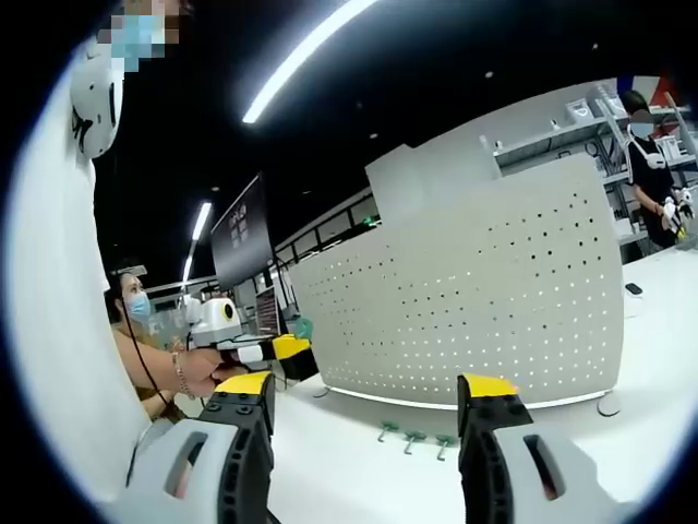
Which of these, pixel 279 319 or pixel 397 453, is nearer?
pixel 397 453

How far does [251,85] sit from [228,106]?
30.6 centimetres

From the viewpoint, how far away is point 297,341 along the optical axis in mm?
282

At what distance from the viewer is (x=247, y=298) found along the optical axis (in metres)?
3.942

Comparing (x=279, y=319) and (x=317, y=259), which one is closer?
(x=317, y=259)

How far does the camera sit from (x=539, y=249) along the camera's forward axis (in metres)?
0.246

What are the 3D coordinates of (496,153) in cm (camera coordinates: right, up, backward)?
(125.8, 108.2, -170.3)

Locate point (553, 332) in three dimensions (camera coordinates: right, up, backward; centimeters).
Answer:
(27.6, -9.2, -24.0)

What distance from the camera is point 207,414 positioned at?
6.1cm

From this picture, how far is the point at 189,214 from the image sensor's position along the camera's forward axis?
278.8cm

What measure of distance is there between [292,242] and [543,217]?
17.507 feet

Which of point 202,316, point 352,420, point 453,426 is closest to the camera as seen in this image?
point 202,316

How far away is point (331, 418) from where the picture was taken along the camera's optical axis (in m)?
0.448

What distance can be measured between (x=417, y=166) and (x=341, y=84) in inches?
58.19

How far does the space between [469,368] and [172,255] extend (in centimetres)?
535.3

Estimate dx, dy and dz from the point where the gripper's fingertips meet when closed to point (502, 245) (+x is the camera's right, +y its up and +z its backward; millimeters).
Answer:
(185, 89, -154)

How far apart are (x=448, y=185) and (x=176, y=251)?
196.15 inches

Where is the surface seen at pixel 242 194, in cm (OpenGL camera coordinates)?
(-50.1, 30.9, -83.8)

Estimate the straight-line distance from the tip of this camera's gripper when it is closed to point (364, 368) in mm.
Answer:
408

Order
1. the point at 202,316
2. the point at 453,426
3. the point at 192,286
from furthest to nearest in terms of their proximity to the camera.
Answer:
1. the point at 192,286
2. the point at 453,426
3. the point at 202,316

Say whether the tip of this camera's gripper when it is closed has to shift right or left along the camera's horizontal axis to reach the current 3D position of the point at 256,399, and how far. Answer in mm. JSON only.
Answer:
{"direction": "left", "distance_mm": 57}

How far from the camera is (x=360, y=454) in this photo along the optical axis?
0.302 m

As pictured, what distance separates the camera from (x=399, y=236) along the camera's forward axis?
1.273 ft

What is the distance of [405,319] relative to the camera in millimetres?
407

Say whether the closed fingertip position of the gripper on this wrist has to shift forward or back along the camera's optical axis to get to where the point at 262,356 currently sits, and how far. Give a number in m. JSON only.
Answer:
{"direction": "forward", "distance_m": 0.139}

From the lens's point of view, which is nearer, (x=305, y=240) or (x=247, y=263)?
(x=247, y=263)

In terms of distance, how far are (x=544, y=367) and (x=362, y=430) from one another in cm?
35.1
